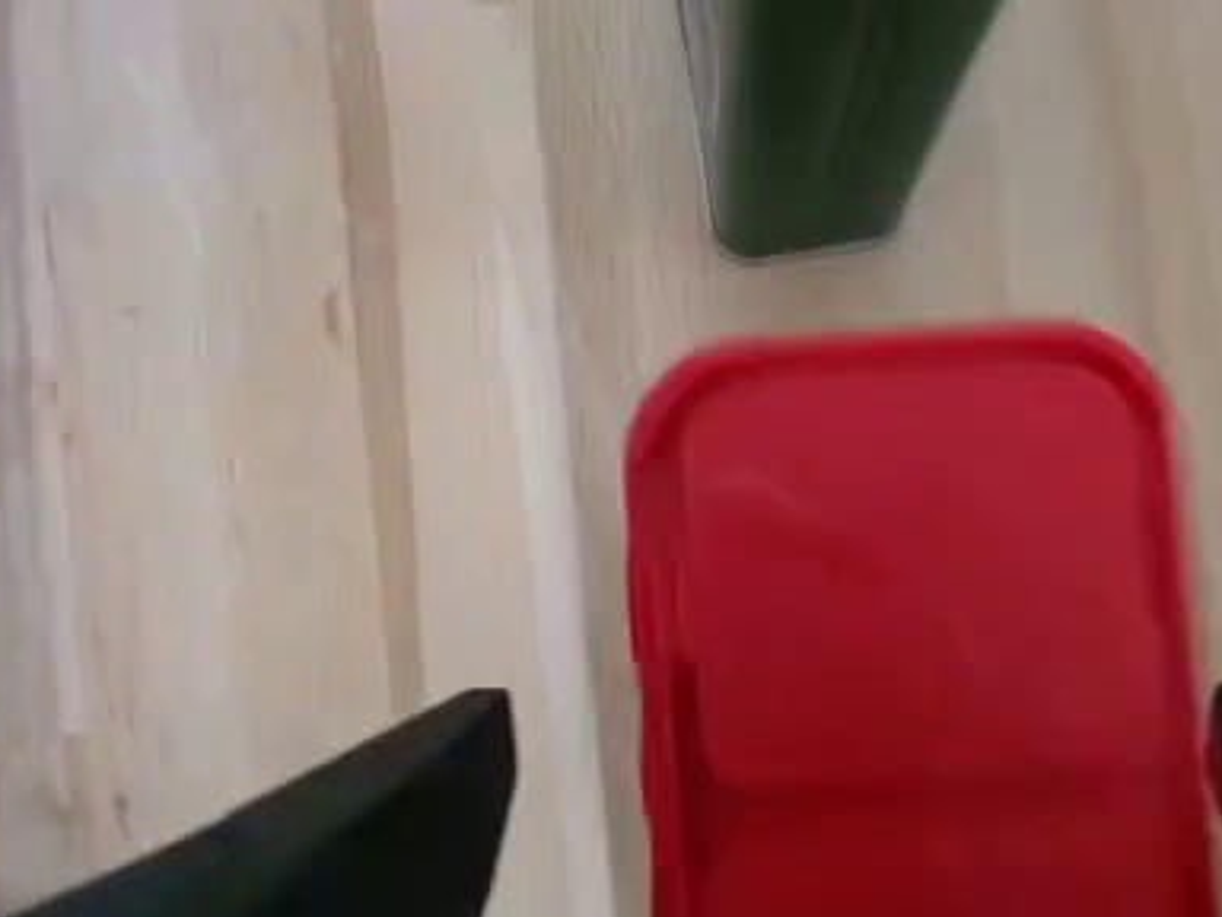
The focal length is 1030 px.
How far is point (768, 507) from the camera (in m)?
0.084
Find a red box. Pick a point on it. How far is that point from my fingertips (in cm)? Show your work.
Where the fingertips would meet: pixel (867, 743), depth ≈ 10.9 cm
Red box: pixel (914, 702), depth ≈ 8.3 cm
Ahead = object depth - fingertip depth = 8.3 - 10.9 = -2.6 cm
Right of the fingertips ≈ 0.1 cm
Down from the fingertips ≈ -0.8 cm
Total distance = √(ahead² + right² + down²) = √((-2.6)² + 0.1² + (-0.8)²) = 2.7 cm
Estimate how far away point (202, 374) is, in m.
0.308
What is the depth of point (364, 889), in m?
0.075
